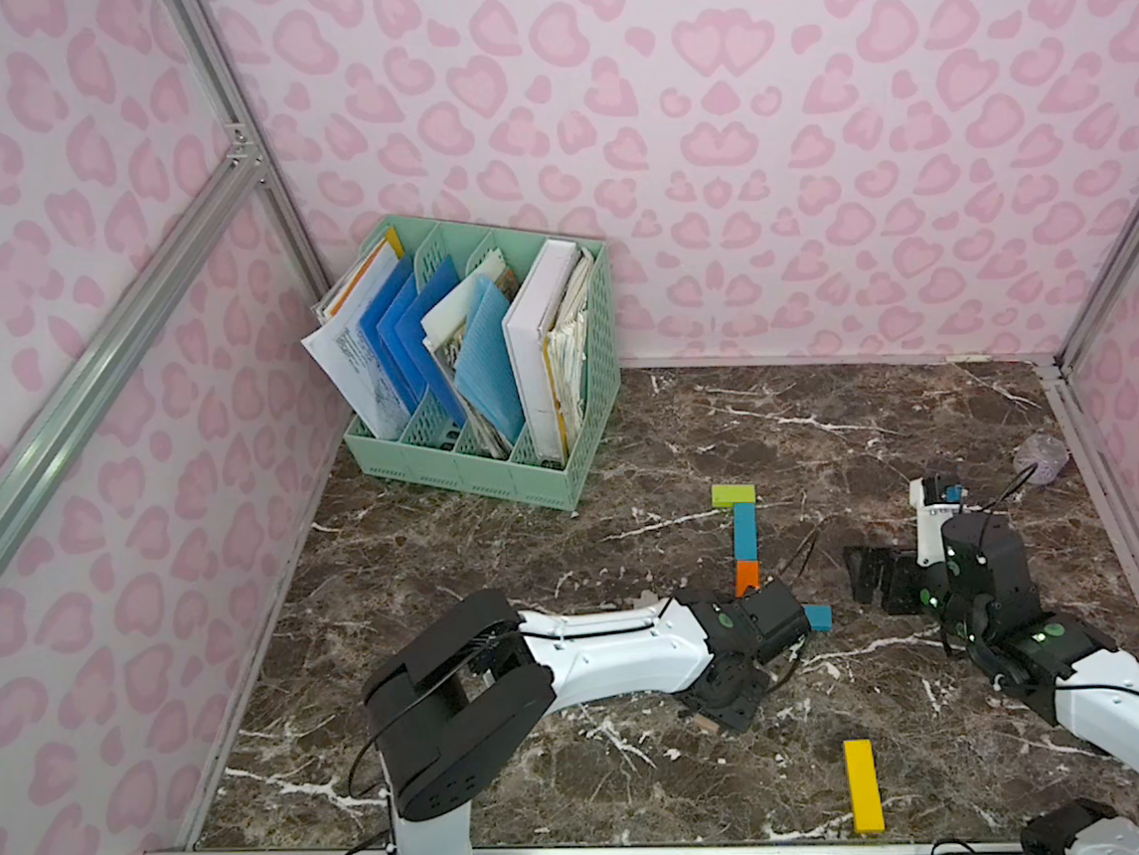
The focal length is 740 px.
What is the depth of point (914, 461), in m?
1.109
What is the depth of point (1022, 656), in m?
0.605
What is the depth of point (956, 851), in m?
0.752
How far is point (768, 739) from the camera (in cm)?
85.2
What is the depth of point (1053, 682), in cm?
58.0
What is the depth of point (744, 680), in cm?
79.3
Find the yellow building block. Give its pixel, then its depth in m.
(862, 768), 0.823 m
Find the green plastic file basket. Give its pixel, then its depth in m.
(474, 358), 0.925 m
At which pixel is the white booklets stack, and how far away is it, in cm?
(544, 319), 90.7 cm
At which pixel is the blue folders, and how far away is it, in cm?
(393, 330), 98.0 cm
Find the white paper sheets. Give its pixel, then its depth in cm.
(340, 345), 94.8 cm
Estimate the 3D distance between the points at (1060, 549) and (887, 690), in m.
0.333
